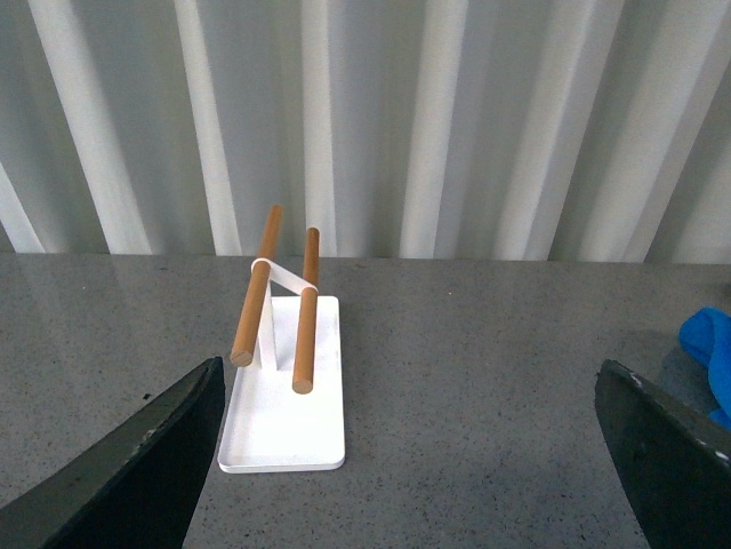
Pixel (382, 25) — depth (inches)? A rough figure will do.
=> 21 in.
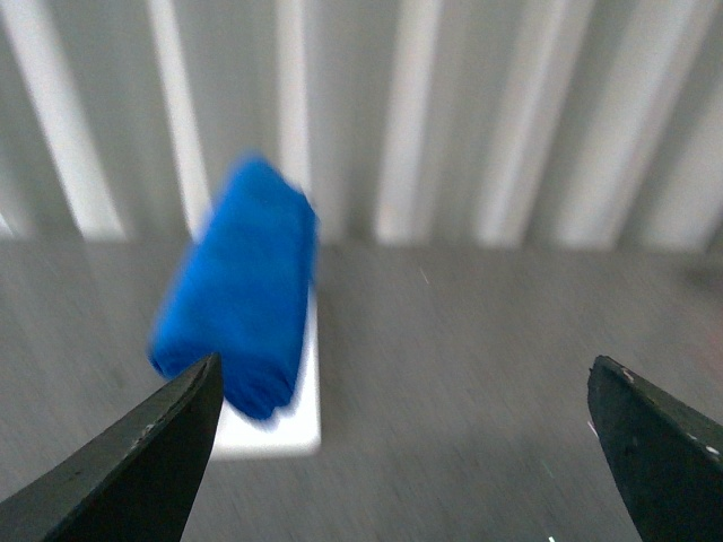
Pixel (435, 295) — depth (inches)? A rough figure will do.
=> 23 in.
